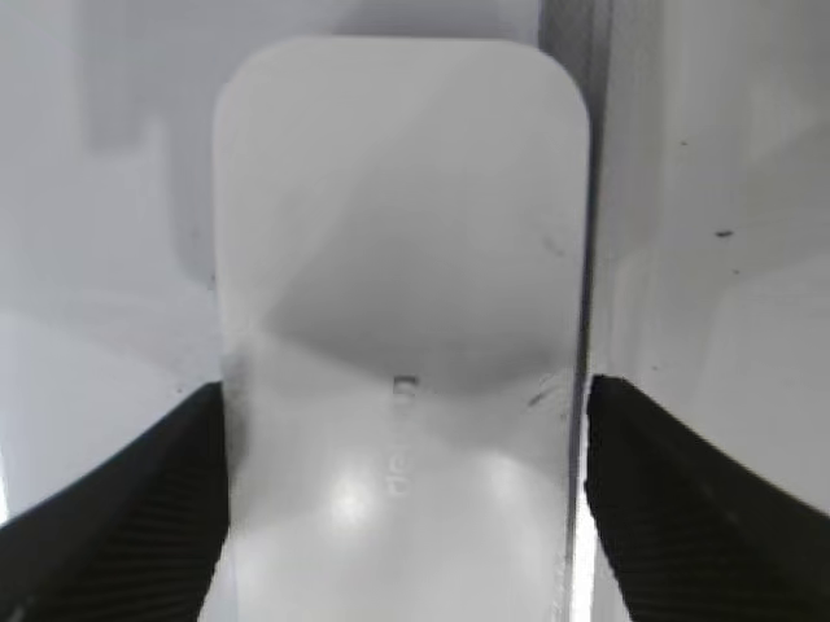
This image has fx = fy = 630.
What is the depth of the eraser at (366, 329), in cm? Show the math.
Actual size ≈ 6.0 cm
Edge pixels: (223, 329), (577, 329)
Size in pixels = 577 - 223 = 354 px
Depth = focal length × actual size / size in pixels = 630 × 6.0 / 354 = 10.7 cm
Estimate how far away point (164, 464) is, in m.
0.088
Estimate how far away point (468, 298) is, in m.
0.107
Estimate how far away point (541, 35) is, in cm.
12.7
